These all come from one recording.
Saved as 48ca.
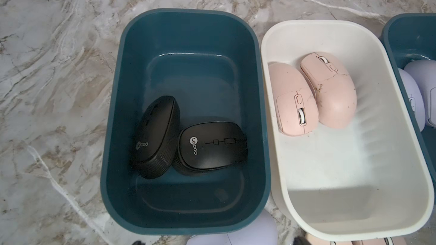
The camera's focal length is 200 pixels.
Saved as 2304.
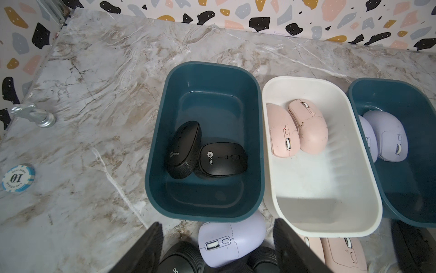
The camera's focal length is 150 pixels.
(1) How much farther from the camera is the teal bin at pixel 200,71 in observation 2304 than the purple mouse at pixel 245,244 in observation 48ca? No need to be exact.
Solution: 75 millimetres
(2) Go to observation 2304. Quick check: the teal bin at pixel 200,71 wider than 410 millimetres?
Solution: No
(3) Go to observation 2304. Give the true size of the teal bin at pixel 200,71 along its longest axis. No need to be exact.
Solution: 240 millimetres
